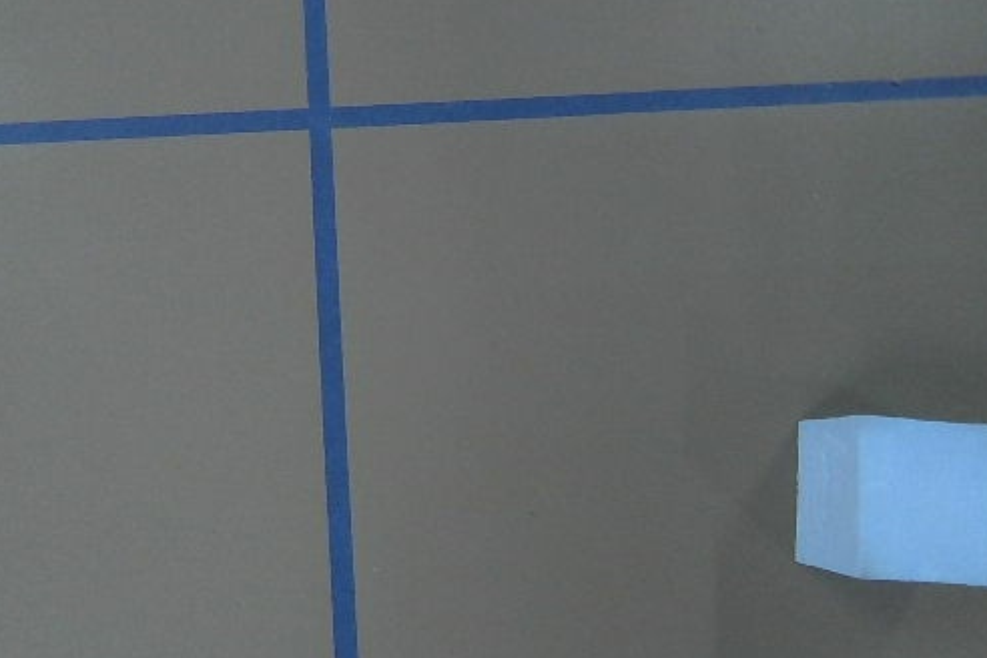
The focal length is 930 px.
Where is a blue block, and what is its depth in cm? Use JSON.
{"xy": [903, 496], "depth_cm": 34.6}
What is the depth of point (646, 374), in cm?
41.4
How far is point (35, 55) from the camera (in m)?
0.42
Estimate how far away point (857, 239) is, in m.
0.42
